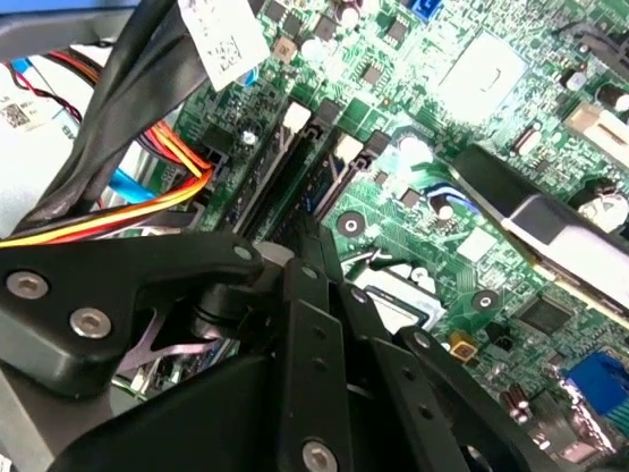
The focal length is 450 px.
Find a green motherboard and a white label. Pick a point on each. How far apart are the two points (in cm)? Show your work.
Green motherboard: at (486, 73), depth ≈ 15.5 cm
White label: at (224, 28), depth ≈ 8.4 cm
Offset in the image plane ≈ 8.7 cm
Depth offset = 15.5 − 8.4 = 7.1 cm
Total distance = √(offset in the image plane² + depth offset²) = √(8.7² + 7.1²) = 11.2 cm
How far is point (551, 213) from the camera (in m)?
0.110
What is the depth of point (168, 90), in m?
0.097
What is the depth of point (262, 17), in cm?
14.7
